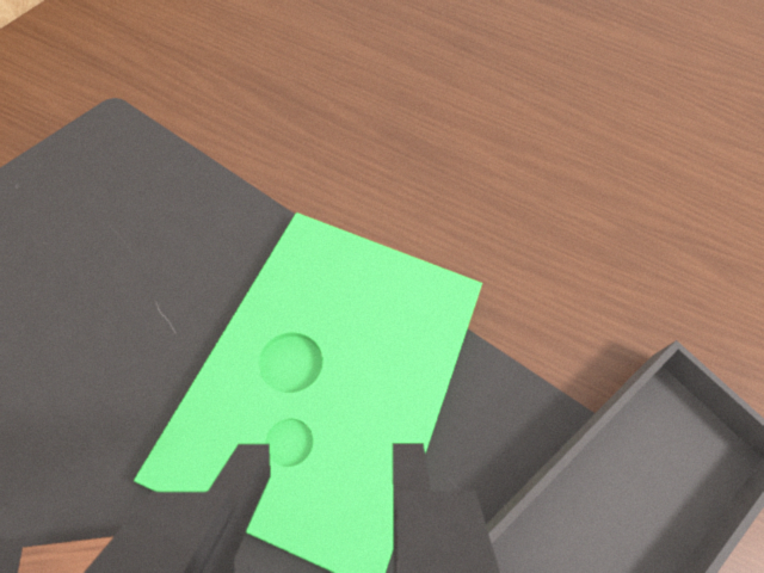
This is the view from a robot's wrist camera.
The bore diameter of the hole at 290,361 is 4cm.
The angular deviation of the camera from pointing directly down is 29°.
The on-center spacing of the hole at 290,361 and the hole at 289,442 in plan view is 5cm.
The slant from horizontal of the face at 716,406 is 89°.
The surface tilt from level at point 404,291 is 0°.
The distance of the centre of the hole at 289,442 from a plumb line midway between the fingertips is 4cm.
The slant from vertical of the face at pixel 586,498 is 90°.
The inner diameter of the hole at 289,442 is 3cm.
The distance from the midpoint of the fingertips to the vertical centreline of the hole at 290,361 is 8cm.
